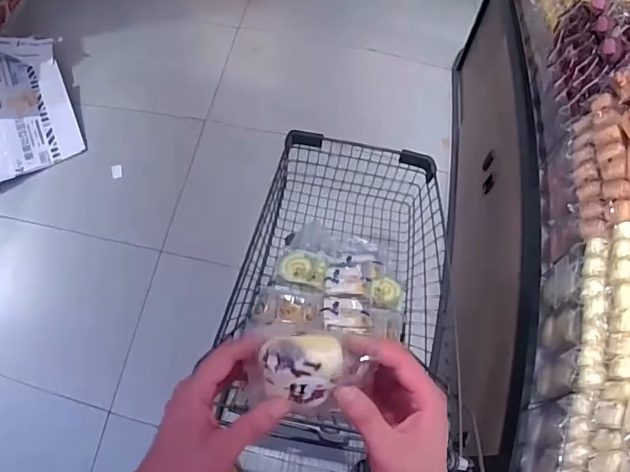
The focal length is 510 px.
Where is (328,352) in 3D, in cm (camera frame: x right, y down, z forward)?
(1.1, 8.5, 36.9)

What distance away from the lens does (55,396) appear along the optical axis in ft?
4.904

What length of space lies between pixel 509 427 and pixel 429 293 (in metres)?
0.351

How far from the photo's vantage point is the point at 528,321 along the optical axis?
1073 mm

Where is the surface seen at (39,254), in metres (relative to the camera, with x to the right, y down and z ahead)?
(-1.026, 0.059, 1.704)

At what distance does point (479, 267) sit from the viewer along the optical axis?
1.486m

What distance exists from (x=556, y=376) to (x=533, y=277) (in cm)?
27.3

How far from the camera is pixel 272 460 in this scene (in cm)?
150.2

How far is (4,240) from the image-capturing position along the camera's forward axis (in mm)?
1700

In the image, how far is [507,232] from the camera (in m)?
1.304

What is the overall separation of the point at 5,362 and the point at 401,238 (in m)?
1.400

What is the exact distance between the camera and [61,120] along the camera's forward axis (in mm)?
1928

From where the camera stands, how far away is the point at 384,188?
4.342ft

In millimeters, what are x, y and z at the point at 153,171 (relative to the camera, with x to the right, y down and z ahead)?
(-631, -263, 1934)

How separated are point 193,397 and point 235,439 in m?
0.045

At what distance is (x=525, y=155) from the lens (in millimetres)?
1285
